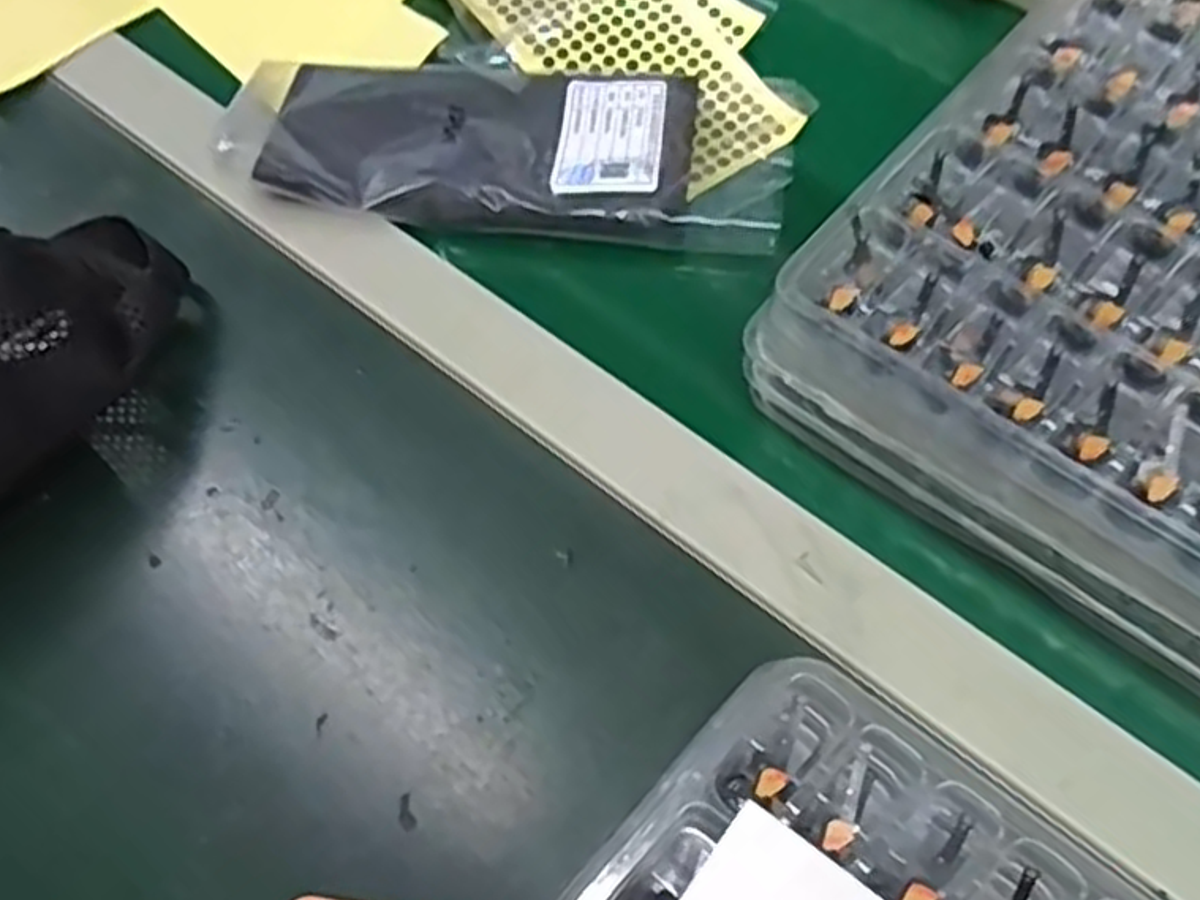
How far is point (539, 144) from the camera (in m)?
0.429
